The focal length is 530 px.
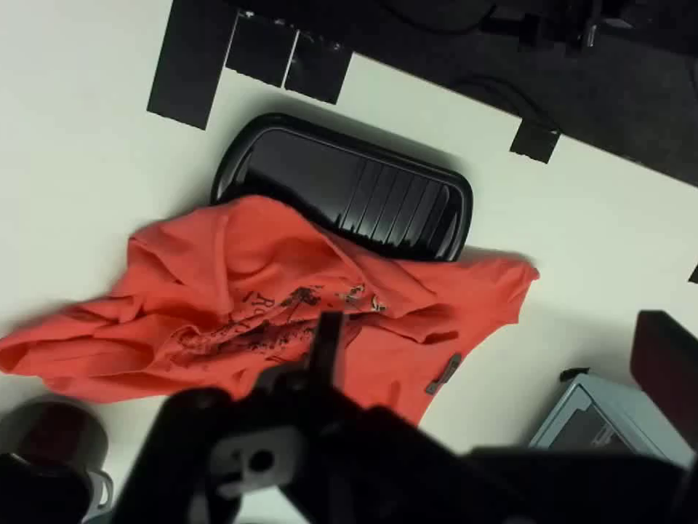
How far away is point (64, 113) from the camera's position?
1.526ft

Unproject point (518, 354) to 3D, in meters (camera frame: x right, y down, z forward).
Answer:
(0.219, 0.119, 0.674)

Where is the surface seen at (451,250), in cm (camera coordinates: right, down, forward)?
(11.0, -1.2, 56.7)

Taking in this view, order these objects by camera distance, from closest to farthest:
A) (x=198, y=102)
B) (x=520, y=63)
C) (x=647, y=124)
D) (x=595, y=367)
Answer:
(x=198, y=102) → (x=595, y=367) → (x=520, y=63) → (x=647, y=124)

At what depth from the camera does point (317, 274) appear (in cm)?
52.7

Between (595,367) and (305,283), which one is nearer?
(305,283)

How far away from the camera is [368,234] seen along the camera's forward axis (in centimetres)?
55.0

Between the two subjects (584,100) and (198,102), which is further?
(584,100)

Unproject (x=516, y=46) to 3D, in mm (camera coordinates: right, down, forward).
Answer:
(403, -518, 1261)

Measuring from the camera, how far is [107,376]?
1.795 feet

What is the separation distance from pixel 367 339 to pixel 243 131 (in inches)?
9.64

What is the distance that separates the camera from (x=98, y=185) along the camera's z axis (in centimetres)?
49.6

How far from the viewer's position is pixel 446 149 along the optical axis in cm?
53.7

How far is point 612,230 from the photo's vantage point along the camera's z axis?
616 mm

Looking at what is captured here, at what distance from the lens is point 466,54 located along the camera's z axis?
1.25 meters

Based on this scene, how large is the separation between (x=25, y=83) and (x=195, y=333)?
0.851 ft

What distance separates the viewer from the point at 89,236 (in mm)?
515

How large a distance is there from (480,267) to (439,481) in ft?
1.72

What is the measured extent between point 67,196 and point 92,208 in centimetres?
2.2

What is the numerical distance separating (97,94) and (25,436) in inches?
13.00

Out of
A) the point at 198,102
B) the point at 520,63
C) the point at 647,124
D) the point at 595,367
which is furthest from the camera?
the point at 647,124

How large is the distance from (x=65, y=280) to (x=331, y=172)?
27.6 centimetres

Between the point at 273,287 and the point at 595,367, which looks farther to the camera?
the point at 595,367
